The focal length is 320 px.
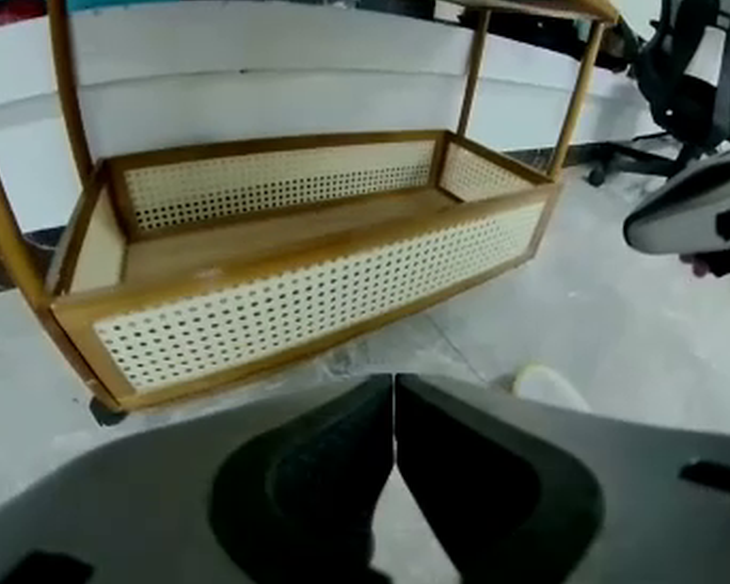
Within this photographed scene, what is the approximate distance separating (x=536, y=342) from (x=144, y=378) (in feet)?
1.70

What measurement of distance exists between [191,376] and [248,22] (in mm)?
437

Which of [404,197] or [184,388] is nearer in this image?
[184,388]

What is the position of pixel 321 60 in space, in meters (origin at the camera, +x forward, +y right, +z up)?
(0.398, -0.071, 0.344)

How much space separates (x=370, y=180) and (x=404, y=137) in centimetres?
11.1

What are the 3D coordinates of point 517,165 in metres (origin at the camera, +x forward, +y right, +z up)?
(0.497, 0.271, 0.214)

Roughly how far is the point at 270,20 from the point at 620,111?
140.1 centimetres

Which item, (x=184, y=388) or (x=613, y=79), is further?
(x=613, y=79)

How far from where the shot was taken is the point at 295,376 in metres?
0.42

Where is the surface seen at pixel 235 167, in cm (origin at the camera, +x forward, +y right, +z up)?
(46.6, -21.0, 19.1)

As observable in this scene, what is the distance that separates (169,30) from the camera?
28.0cm

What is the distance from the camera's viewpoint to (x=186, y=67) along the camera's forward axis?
325 mm

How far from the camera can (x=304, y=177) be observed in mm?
540

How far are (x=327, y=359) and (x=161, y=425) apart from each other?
0.22 meters

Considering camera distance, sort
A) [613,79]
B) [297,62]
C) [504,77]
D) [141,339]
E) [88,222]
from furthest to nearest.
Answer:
[613,79]
[504,77]
[297,62]
[88,222]
[141,339]

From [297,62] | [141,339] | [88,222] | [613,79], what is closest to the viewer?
[141,339]

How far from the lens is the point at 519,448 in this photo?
0.216ft

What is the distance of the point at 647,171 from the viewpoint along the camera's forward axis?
86.6 centimetres

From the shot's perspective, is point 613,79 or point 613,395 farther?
point 613,79

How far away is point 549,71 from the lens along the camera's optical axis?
0.62 meters

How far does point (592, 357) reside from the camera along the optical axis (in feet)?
1.53

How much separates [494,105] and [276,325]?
690mm

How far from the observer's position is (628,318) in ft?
1.72
